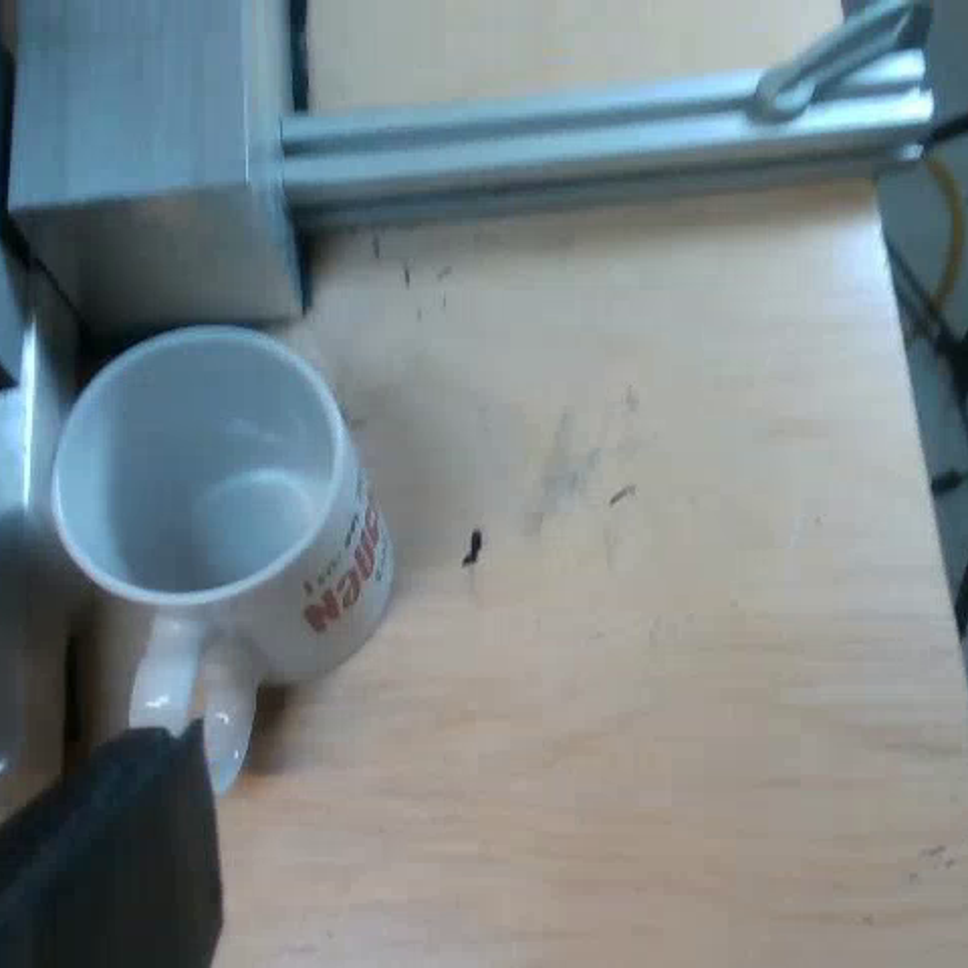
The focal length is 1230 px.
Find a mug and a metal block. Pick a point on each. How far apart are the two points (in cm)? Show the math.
Mug: pixel (210, 493), depth ≈ 41.9 cm
Metal block: pixel (150, 162), depth ≈ 39.6 cm
Offset across the image ≈ 10.6 cm
Depth offset = 41.9 - 39.6 = 2.3 cm
Distance = sqrt(offset across the image^2 + depth offset^2) = sqrt(10.6^2 + 2.3^2) = 10.8 cm
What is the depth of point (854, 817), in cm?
39.4
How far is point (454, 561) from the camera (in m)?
0.43
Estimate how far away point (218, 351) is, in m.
0.36
